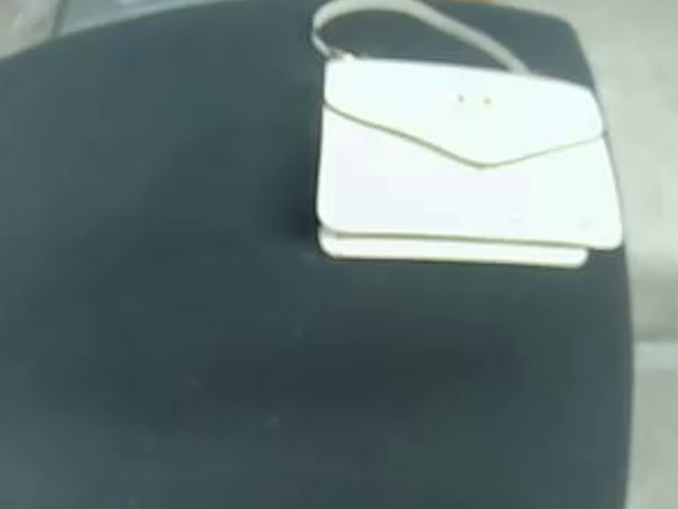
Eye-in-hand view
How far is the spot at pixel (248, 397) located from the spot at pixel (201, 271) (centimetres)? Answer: 9.6 centimetres.
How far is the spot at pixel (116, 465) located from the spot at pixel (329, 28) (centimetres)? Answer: 38.7 centimetres.
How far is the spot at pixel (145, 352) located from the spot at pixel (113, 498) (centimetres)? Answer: 11.7 centimetres.
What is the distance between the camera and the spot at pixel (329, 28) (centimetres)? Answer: 37.6 centimetres.
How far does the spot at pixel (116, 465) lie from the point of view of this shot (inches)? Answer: 11.9 inches.
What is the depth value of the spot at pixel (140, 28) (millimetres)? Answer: 381 millimetres.
